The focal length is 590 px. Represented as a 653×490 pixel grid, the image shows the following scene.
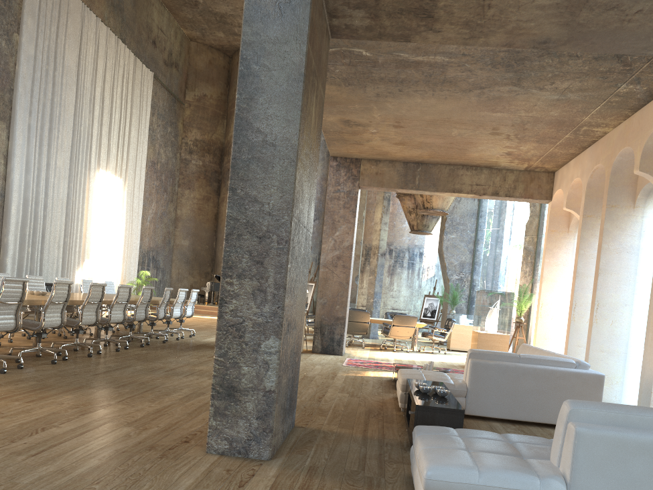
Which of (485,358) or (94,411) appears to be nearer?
(94,411)

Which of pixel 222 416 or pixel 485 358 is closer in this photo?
pixel 222 416

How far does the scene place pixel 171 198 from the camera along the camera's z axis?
25.4 m

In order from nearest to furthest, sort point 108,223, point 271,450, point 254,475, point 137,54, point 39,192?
1. point 254,475
2. point 271,450
3. point 39,192
4. point 108,223
5. point 137,54

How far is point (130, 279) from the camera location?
21.4 m

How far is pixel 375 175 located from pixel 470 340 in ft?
20.2

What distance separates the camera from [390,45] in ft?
21.7

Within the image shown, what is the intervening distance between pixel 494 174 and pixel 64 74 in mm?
11947

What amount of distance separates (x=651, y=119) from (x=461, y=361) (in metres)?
6.66

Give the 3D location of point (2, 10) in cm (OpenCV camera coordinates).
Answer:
(-742, -530, 1429)

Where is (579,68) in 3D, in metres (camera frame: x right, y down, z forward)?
(2.76, -1.89, 6.74)

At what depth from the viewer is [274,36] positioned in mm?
4041

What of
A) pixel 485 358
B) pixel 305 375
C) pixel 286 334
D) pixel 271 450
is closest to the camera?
pixel 271 450

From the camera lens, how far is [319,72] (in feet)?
15.3

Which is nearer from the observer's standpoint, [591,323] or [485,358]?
[485,358]

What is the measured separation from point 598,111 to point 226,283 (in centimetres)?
616

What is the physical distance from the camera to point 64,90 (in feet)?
54.8

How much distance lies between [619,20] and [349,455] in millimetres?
3634

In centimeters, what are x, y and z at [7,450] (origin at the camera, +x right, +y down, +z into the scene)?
(-196, 126, 348)

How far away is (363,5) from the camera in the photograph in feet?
15.0

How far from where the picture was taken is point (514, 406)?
5890 millimetres

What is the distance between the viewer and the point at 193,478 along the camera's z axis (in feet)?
10.7

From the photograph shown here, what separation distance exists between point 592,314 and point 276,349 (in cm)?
614
